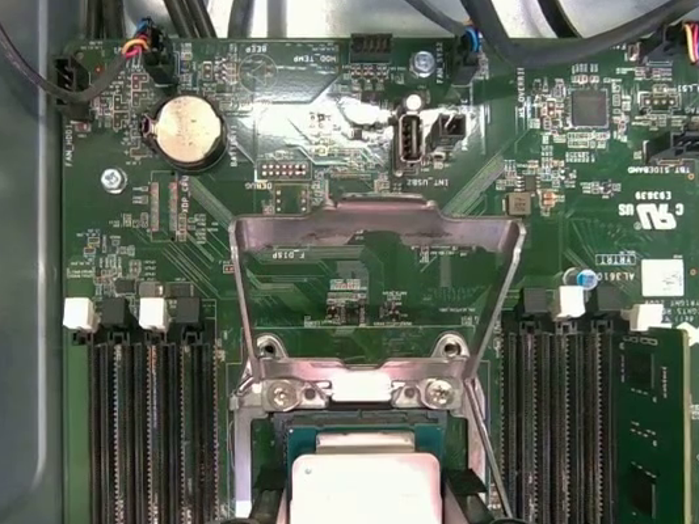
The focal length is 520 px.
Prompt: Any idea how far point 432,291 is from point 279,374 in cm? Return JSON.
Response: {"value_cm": 5.3}

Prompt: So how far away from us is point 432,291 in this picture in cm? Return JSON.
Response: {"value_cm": 16.1}

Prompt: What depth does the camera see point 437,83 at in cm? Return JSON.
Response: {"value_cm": 16.5}

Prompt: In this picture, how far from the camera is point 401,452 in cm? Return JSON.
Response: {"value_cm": 14.5}

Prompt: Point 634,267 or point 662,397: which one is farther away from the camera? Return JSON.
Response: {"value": "point 634,267"}

